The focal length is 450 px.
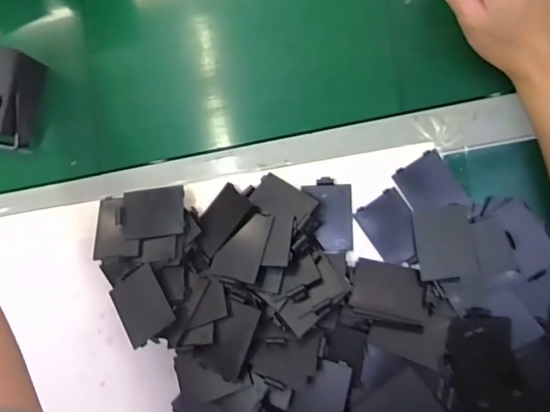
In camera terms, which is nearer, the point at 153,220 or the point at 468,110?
the point at 468,110

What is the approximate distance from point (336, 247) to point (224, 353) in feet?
0.43

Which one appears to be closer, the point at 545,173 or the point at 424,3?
the point at 545,173

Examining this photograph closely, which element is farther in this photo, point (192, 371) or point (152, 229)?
point (152, 229)

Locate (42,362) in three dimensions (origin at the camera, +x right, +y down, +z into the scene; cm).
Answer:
(-21.7, 14.7, 43.9)

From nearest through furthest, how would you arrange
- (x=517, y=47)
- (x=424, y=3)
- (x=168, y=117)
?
(x=517, y=47) < (x=424, y=3) < (x=168, y=117)

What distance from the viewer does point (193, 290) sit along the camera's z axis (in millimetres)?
403

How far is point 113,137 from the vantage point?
47.3cm

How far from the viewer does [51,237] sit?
44.9cm

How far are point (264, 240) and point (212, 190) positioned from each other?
7.8cm

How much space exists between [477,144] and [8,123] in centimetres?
44.1

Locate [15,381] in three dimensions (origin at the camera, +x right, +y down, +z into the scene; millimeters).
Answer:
(-147, 100, 267)

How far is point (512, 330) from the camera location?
355 mm

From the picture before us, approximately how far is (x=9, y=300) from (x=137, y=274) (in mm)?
130

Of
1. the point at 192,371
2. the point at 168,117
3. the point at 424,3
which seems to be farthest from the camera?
the point at 168,117

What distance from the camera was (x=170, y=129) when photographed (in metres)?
0.50

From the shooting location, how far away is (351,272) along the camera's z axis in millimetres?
392

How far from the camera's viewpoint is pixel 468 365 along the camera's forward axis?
1.192ft

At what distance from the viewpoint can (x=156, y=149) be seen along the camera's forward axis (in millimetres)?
486

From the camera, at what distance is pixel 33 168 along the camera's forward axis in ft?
1.55

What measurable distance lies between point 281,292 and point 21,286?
0.821ft

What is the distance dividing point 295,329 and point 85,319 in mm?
214

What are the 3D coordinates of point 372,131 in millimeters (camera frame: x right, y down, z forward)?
(90, -68, 411)
